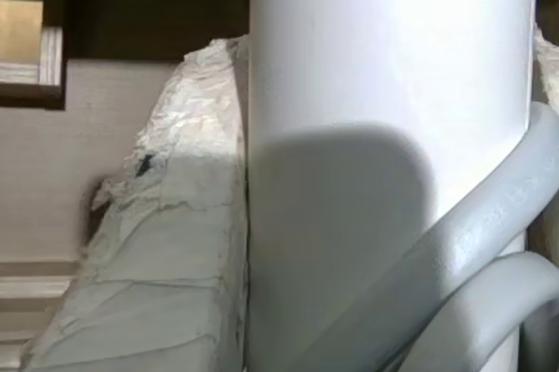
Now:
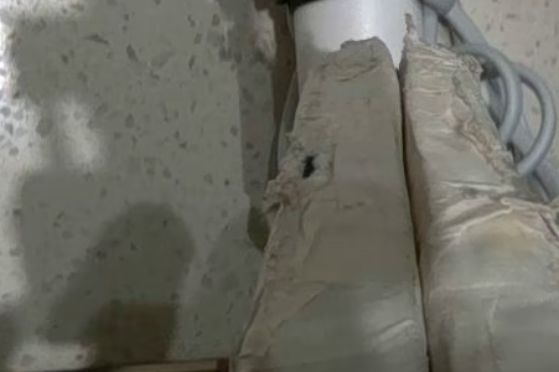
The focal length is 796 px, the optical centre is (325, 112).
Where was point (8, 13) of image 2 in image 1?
out of view
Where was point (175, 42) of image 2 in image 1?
out of view
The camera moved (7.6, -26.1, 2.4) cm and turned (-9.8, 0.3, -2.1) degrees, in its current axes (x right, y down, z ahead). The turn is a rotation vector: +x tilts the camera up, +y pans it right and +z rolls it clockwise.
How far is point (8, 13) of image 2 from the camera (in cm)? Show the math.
Match in image 1: out of view, so can't triangulate
Depth by eye ≈ 22.5 cm
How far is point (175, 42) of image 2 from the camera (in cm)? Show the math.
Match in image 1: out of view, so can't triangulate
Depth by eye ≈ 24.0 cm
